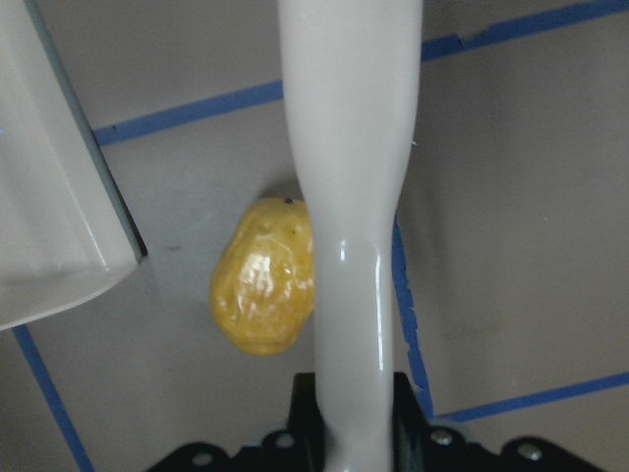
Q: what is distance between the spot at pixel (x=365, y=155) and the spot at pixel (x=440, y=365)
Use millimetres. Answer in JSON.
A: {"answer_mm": 215}
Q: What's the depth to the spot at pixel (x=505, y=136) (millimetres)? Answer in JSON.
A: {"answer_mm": 256}
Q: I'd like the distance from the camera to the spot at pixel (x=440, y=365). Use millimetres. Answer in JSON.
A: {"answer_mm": 299}
